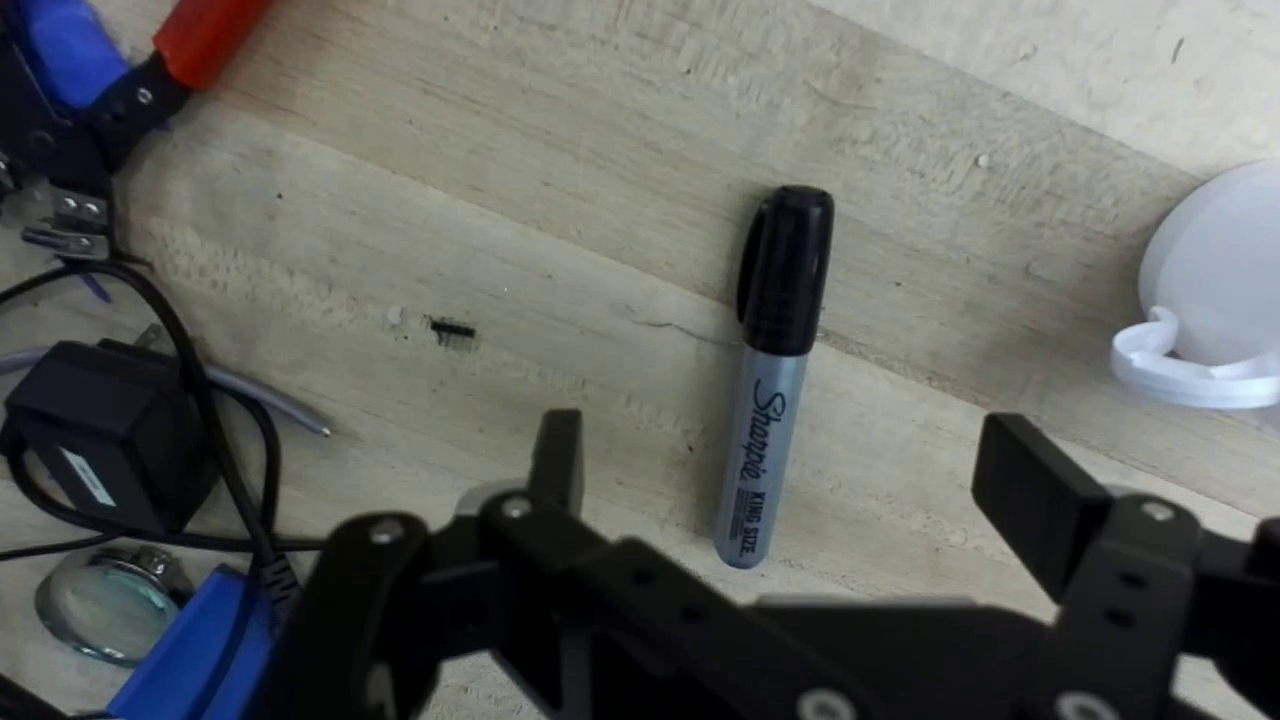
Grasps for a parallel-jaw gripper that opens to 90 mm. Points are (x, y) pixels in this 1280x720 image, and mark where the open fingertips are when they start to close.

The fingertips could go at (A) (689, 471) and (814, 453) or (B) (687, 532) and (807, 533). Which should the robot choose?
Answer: A

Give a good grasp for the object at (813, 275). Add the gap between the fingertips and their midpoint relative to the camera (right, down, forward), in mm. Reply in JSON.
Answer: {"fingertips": [[702, 380], [828, 387]], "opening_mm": 43, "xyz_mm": [42, 8, 253]}

